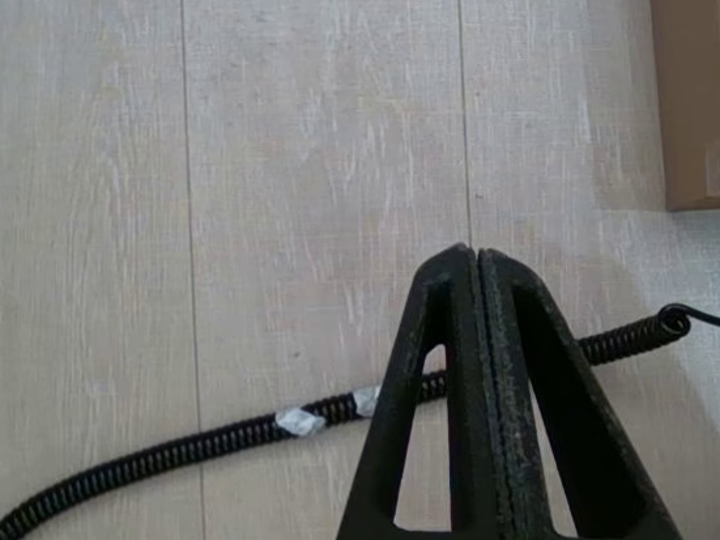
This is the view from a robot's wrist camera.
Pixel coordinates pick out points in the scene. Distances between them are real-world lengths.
**Question:** How far do you reckon point (243, 62) is from point (37, 247)? Tell me briefly.
**Answer:** I'd say 211 mm.

**Question:** How far do you reckon point (306, 46) is from point (328, 75)? Tell me briefly.
**Answer:** I'd say 28 mm.

**Question:** How far do you reckon point (343, 11) is from point (682, 462)? Tell me briefly.
**Answer:** I'd say 430 mm.

**Question:** Checking: how far is point (243, 62) from my camera right now? Tell me briefly.
**Answer:** Close to 662 mm.

